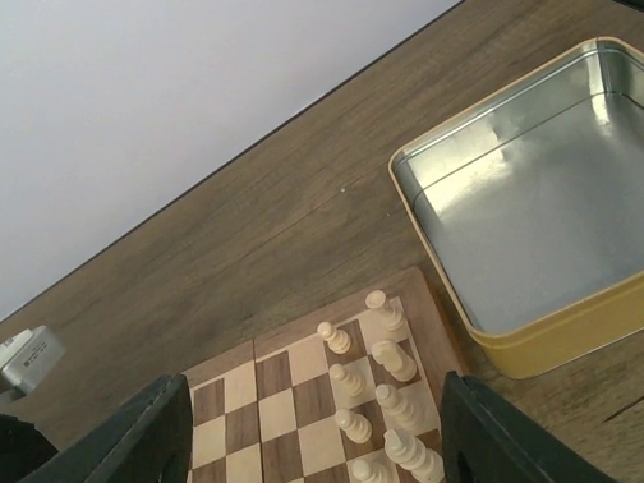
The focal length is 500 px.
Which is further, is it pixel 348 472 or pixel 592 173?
pixel 592 173

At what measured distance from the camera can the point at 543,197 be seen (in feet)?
1.218

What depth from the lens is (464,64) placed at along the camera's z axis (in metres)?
0.510

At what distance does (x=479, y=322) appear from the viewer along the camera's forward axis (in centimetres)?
34.0

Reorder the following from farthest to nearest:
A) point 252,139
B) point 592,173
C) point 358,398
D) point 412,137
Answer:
point 252,139 > point 412,137 > point 592,173 > point 358,398

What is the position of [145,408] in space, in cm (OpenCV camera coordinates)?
(-2.7, 2.6, 7.7)

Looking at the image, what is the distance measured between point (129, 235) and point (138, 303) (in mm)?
135

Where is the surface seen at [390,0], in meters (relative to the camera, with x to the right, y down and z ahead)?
(0.082, -0.291, 0.593)

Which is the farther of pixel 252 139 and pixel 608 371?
pixel 252 139

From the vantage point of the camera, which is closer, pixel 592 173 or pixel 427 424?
pixel 427 424

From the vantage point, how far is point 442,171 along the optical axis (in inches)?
16.25

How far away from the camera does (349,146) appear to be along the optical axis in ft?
1.726

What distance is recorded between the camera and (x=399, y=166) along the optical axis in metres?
0.394

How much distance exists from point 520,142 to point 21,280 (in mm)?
671

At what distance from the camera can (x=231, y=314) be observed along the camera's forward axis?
1.525 ft

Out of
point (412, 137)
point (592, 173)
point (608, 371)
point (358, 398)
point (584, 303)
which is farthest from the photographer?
point (412, 137)

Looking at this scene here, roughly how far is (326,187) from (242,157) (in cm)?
16.6

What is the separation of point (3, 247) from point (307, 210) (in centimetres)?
44.3

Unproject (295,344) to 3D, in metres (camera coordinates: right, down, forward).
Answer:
(-0.020, 0.077, 0.374)

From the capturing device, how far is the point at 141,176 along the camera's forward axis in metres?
0.647

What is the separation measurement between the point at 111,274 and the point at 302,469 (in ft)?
1.329

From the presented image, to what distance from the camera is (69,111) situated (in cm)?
56.6

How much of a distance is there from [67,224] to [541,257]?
585 millimetres
